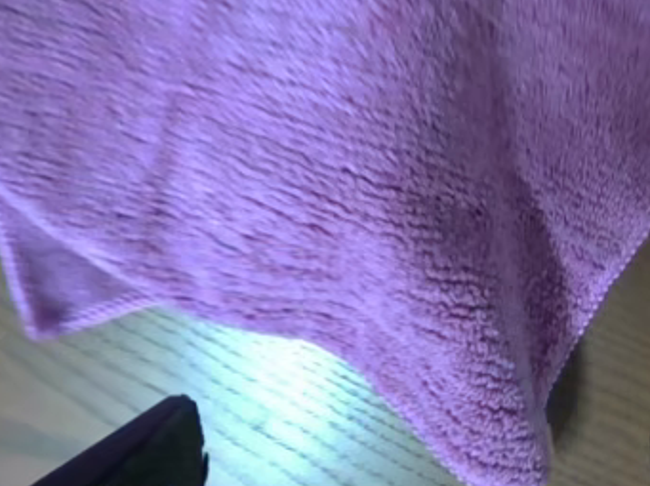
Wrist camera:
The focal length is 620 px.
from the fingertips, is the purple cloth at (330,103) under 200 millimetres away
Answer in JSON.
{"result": true}
